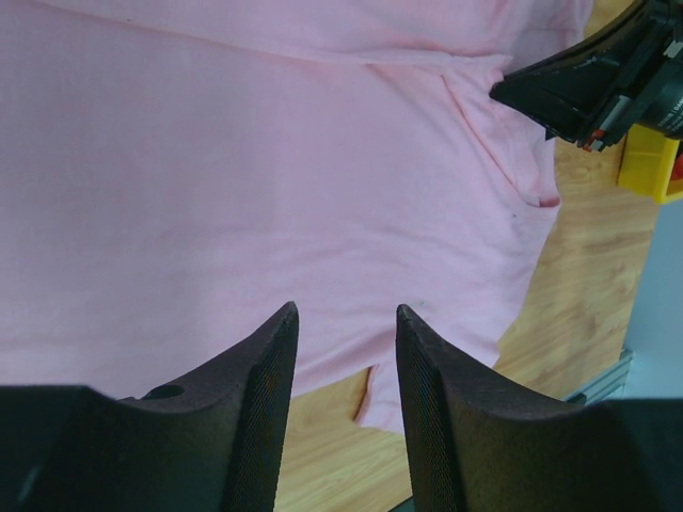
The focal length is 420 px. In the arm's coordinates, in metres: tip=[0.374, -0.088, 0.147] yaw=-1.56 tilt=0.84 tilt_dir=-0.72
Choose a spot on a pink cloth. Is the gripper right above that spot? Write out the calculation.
Pink cloth: at (217, 160)
Where the gripper would land: (216, 243)
Gap right in the picture ≈ 0.005 m
Gap up in the picture ≈ 0.050 m
Picture right, in the arm's axes = (cos(yaw), sin(yaw)) = (cos(-1.56), sin(-1.56)) = (0.011, -1.000)
Picture up, in the arm's axes = (-sin(yaw), cos(yaw)) = (1.000, 0.011)
Move = gap right × picture right + gap up × picture up = 0.005 × (0.011, -1.000) + 0.050 × (1.000, 0.011) = (0.050, -0.004) m
Goal = tip + move = (0.374, -0.088) + (0.050, -0.004) = (0.424, -0.092) m
Length of the move = √(0.050² + (-0.004)²) = 0.050 m
Lined up (within 0.02 m)? 0.050 ≥ 0.02, so no
